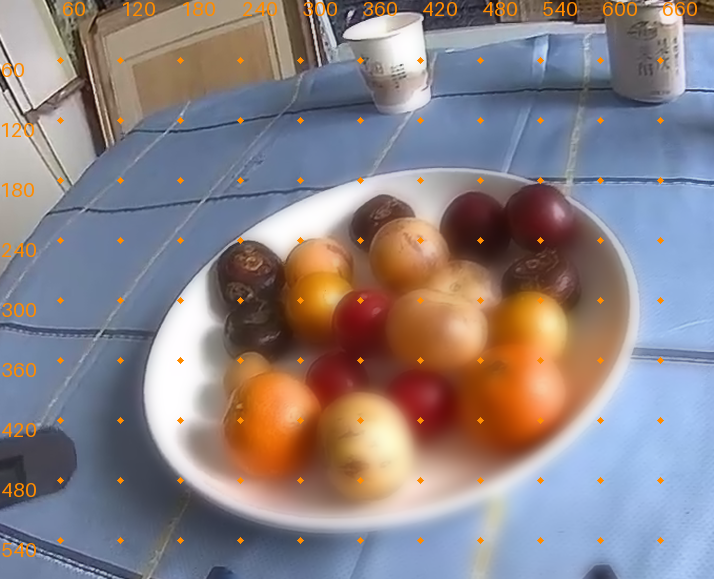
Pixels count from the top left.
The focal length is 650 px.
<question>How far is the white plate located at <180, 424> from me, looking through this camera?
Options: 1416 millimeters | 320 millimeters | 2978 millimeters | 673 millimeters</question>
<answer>320 millimeters</answer>
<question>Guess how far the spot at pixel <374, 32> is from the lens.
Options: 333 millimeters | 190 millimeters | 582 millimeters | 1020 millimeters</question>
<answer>582 millimeters</answer>
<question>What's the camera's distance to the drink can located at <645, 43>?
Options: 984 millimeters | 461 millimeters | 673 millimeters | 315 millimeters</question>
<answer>461 millimeters</answer>
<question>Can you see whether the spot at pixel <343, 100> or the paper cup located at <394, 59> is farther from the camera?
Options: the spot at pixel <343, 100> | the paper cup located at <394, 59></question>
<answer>the spot at pixel <343, 100></answer>
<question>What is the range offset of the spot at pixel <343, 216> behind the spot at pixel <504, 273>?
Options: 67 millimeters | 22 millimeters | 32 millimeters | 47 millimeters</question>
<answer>67 millimeters</answer>
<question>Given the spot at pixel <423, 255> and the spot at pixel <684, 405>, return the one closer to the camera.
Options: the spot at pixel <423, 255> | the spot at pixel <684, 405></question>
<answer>the spot at pixel <684, 405></answer>
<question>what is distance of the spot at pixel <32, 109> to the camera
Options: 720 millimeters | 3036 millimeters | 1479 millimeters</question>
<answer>1479 millimeters</answer>
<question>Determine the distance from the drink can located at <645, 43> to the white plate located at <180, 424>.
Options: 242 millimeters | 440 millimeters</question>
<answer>440 millimeters</answer>
